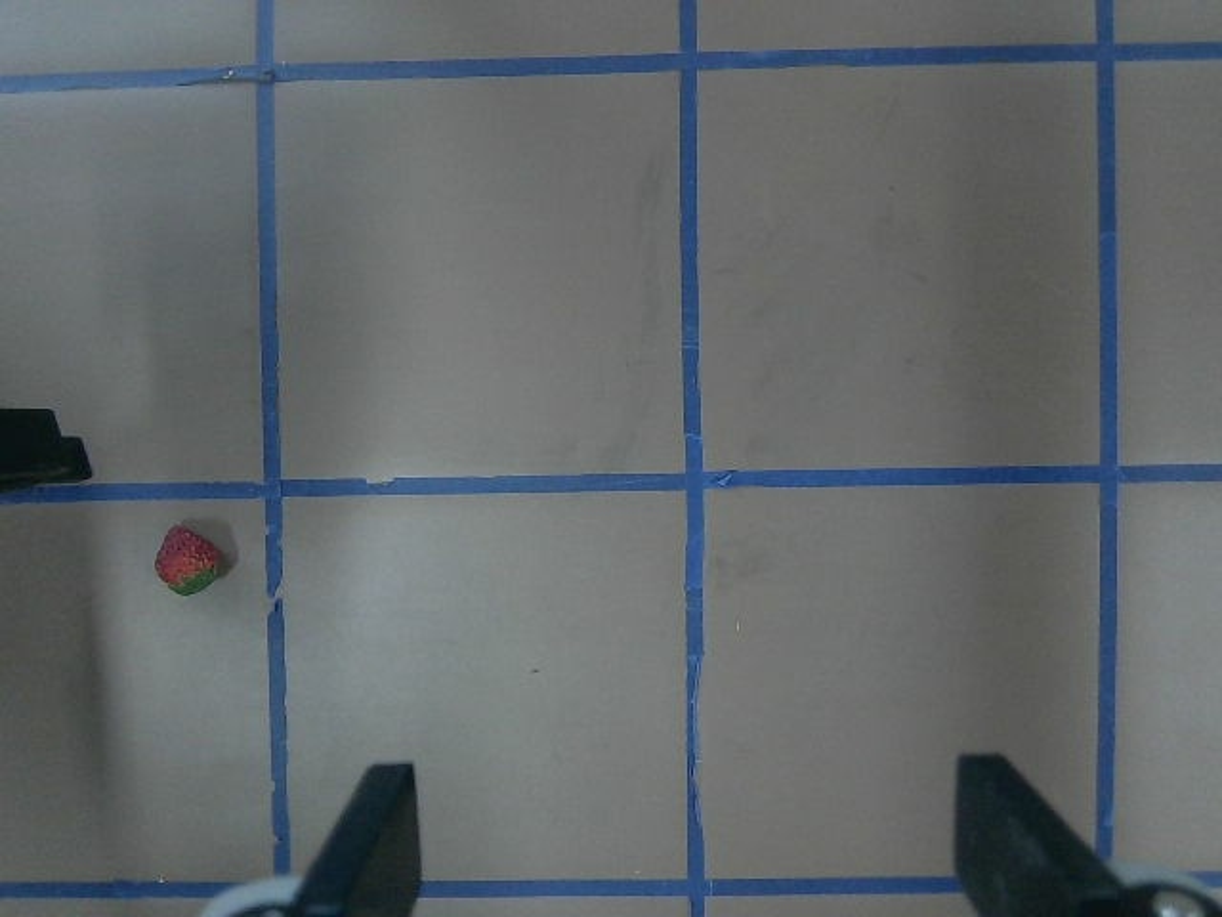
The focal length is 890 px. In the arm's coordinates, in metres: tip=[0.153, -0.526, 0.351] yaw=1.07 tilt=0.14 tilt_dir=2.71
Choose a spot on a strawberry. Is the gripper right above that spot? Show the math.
Strawberry: at (188, 558)
Where the gripper would land: (648, 580)
Error right in the image ≈ -0.252 m
Error up in the image ≈ 0.019 m
Image right, in the arm's axes = (cos(yaw), sin(yaw)) = (cos(1.07), sin(1.07)) = (0.480, 0.877)
Image up, in the arm's axes = (-sin(yaw), cos(yaw)) = (-0.877, 0.480)
Move = error right × image right + error up × image up = -0.252 × (0.480, 0.877) + 0.019 × (-0.877, 0.480) = (-0.138, -0.212) m
Goal = tip + move = (0.153, -0.526) + (-0.138, -0.212) = (0.015, -0.738) m
Distance to move = √((-0.138)² + (-0.212)²) = 0.253 m
Lined up (within 0.02 m)? 0.253 ≥ 0.02, so no
